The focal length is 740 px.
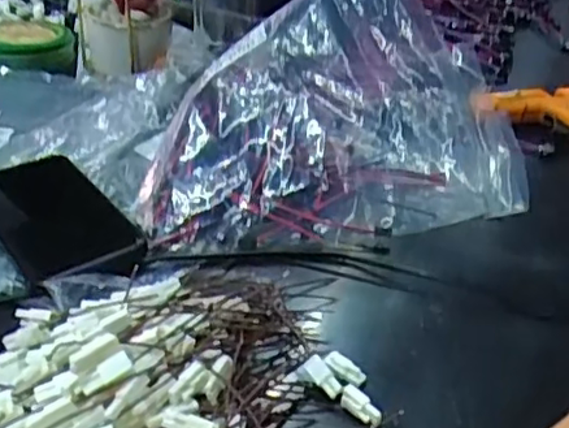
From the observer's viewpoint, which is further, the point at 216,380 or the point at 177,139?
the point at 177,139

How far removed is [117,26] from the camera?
0.719m

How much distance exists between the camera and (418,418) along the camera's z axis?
0.388 m

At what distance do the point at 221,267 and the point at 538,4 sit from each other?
71.3cm

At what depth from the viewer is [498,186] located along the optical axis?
1.915ft

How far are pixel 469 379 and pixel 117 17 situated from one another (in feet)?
1.641

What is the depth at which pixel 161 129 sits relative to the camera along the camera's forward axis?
63.0 cm

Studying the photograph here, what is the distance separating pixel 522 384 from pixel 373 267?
5.20 inches

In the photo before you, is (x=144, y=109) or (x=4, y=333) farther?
(x=144, y=109)

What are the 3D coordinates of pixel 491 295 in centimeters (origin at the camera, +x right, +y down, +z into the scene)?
(13.6, 5.4, 47.3)

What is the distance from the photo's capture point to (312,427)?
15.01 inches

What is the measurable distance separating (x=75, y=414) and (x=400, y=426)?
0.163m

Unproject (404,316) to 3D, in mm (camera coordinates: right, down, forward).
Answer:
(76, 65, 461)

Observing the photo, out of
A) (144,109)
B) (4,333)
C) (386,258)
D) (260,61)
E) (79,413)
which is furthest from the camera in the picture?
(144,109)

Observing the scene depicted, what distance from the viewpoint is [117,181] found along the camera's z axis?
1.896ft

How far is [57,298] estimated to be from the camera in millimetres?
445

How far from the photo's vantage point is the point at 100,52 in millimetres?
730

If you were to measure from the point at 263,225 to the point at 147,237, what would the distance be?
79 millimetres

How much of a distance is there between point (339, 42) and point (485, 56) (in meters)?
0.358

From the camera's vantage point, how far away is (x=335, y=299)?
1.550 feet

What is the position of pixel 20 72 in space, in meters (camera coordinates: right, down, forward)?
(-0.257, -0.138, 0.743)

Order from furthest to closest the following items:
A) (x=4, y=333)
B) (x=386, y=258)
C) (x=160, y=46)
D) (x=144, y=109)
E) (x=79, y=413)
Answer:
(x=160, y=46), (x=144, y=109), (x=386, y=258), (x=4, y=333), (x=79, y=413)

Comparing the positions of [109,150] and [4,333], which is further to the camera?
[109,150]
